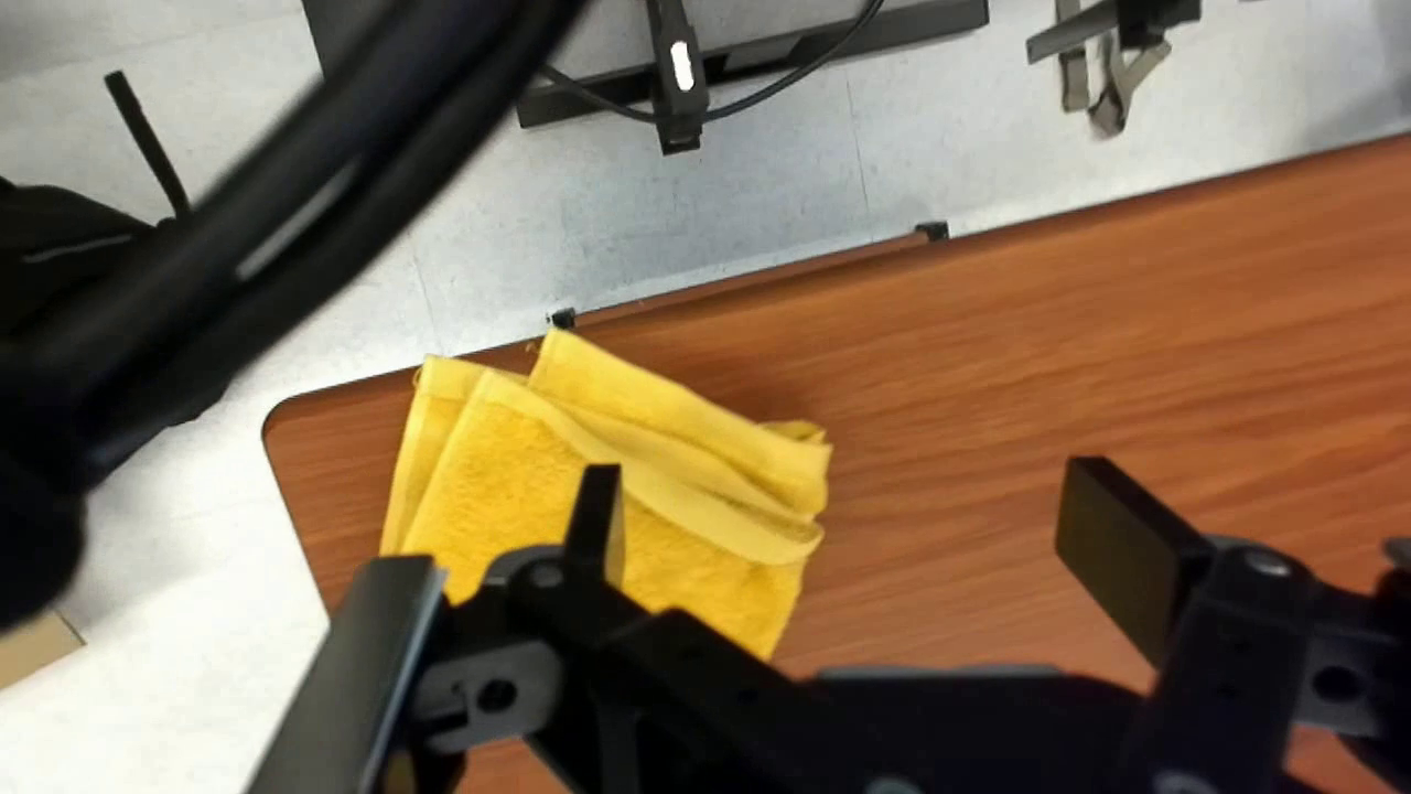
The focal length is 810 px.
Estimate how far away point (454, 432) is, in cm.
33.5
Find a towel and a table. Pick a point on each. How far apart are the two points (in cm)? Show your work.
Towel: pixel (661, 474), depth ~ 33.1 cm
Table: pixel (993, 364), depth ~ 35.8 cm
Offset across the image ~ 15.2 cm
Depth offset = 35.8 - 33.1 = 2.7 cm
Distance = sqrt(offset across the image**2 + depth offset**2) = sqrt(15.2**2 + 2.7**2) = 15.4 cm
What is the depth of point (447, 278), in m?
1.02
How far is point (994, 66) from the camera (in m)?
1.01
